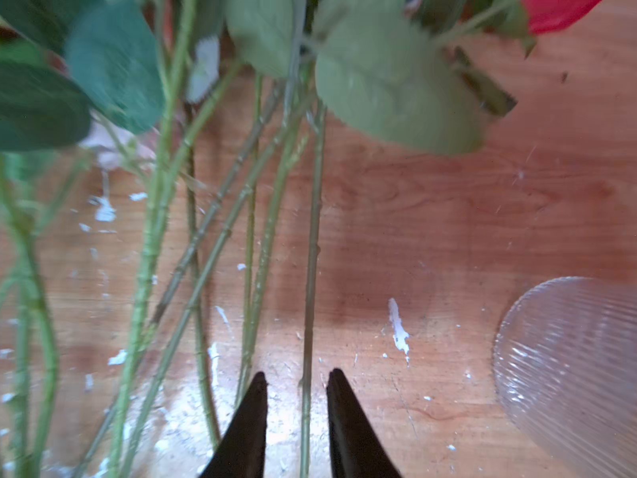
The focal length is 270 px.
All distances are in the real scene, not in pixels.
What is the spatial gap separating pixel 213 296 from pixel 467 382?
14.6 centimetres

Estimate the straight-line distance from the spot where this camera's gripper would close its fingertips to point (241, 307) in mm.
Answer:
63

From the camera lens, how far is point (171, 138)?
10.3 cm

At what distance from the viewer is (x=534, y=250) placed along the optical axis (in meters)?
0.16

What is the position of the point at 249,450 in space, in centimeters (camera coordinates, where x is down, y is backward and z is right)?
(4.6, -6.2, -1.6)

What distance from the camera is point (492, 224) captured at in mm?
156

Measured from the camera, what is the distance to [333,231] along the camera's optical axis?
15.0 cm

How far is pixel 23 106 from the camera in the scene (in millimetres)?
79

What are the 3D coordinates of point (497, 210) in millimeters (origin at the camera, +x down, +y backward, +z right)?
(-15, -156, 98)

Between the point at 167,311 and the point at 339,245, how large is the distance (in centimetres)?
10.2

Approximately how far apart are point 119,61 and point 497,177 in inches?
7.34

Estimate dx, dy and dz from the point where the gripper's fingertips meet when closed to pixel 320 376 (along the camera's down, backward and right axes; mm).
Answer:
(23, -54, 8)

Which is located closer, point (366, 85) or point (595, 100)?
point (366, 85)

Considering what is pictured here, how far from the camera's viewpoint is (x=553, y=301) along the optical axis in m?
0.15

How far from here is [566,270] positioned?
0.16 meters

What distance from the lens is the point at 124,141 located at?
0.11 metres

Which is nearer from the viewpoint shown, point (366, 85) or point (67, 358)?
point (366, 85)

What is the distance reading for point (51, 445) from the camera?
14.0 cm

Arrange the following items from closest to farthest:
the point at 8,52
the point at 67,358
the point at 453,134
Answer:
the point at 453,134 → the point at 8,52 → the point at 67,358

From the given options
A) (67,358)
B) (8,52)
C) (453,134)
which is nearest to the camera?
(453,134)

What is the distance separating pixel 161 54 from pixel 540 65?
0.642 ft

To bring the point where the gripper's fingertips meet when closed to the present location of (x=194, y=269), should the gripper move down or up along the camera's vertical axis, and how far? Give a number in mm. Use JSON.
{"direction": "up", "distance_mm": 32}

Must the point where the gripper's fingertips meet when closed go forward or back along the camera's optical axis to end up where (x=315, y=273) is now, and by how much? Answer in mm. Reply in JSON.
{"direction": "forward", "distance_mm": 54}

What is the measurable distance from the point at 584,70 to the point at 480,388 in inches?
6.91

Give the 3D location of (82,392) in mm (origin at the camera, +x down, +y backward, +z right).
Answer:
(79, -141, -131)

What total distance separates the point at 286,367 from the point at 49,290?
0.14 m
